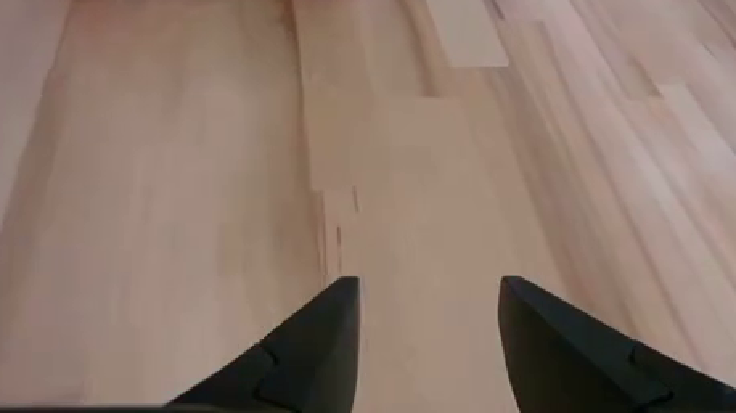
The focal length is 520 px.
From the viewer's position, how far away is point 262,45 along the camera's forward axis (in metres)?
0.324

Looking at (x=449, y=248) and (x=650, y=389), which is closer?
(x=650, y=389)

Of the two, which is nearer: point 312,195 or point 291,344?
point 291,344

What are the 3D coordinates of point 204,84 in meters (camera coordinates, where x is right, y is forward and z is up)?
(-0.092, 0.300, 0.069)

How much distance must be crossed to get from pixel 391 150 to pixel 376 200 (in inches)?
1.38

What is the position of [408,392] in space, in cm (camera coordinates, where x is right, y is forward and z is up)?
(1.6, 20.6, -7.4)

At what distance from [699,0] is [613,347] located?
44.3 cm

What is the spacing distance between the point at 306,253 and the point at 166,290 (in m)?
0.061

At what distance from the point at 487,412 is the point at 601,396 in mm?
150

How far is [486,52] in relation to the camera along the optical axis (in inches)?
13.37

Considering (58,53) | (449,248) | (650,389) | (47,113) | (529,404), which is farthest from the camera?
(58,53)

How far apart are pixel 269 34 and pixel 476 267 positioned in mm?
197

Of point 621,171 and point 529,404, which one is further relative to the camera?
point 621,171

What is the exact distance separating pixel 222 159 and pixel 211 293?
2.95 inches

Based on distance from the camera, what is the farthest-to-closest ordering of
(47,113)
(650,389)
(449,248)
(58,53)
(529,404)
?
1. (58,53)
2. (47,113)
3. (449,248)
4. (529,404)
5. (650,389)

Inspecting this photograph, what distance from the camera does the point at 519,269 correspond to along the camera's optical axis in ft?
0.801

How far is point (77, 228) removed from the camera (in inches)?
9.39

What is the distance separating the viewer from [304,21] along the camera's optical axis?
342 mm

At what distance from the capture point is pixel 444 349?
21.8cm

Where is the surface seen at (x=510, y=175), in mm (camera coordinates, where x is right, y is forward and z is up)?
(76, 278, 16)

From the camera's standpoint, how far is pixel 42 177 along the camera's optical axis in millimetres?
253

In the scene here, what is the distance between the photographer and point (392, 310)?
0.744ft

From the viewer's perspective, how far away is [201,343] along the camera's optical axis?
21.2 centimetres
